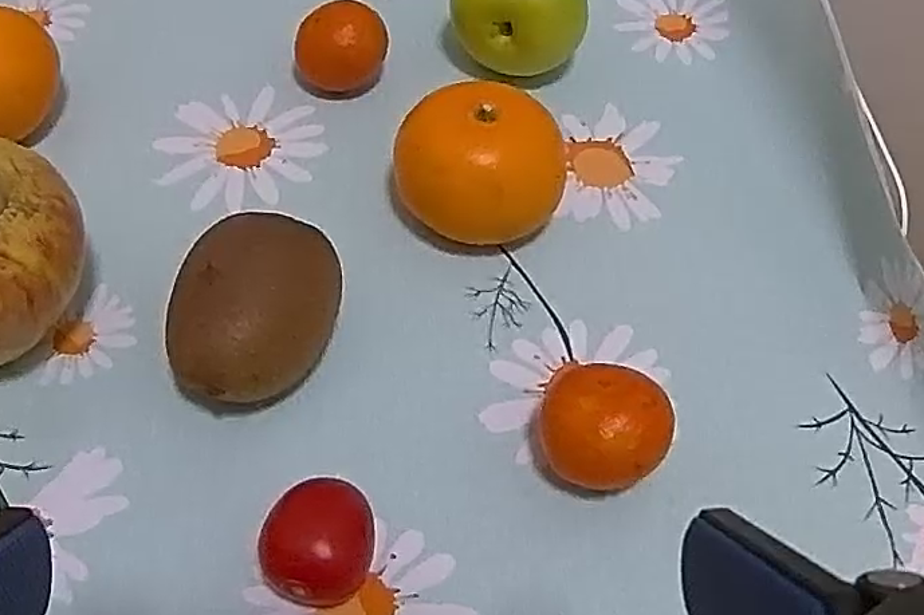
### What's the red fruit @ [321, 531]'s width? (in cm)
3.1

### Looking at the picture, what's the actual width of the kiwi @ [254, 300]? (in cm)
4.8

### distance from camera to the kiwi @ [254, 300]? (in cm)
28.7

